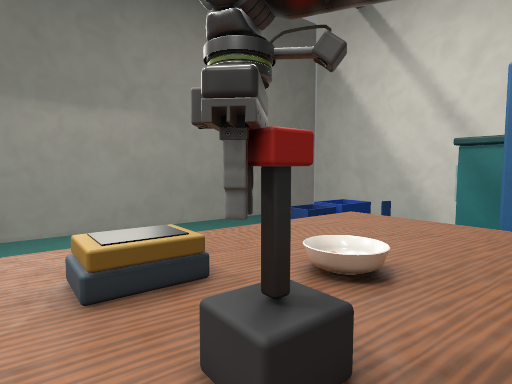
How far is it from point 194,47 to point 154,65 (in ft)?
2.84

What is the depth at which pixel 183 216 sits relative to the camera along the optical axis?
5.83m

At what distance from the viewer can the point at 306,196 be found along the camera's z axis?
778.0 cm

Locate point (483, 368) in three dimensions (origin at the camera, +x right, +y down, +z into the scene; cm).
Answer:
(23.8, 18.4, 33.7)

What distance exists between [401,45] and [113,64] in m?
4.83

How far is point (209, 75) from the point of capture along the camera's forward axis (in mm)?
262

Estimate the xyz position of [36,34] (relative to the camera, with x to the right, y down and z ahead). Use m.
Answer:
(-2.955, -2.120, 4.345)

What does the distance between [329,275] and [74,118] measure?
199.18 inches

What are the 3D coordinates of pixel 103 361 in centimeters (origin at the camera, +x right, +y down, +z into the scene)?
(-16.4, 18.3, 34.8)

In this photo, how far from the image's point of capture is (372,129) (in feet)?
20.23

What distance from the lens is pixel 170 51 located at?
5498 mm

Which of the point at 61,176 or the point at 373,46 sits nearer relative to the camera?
the point at 61,176

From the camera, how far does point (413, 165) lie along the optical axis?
558.0cm

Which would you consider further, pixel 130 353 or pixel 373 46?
pixel 373 46

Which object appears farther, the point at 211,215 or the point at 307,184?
the point at 307,184

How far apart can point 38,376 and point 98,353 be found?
0.187 ft

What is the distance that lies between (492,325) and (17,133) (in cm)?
527.7

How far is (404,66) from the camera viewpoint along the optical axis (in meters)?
5.63

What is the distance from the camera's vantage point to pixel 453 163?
5083 mm

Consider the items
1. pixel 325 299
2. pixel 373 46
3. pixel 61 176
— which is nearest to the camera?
pixel 325 299

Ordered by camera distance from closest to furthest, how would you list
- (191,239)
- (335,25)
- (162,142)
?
(191,239) → (162,142) → (335,25)

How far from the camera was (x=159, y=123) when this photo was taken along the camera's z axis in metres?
5.45

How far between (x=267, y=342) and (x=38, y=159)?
5183mm
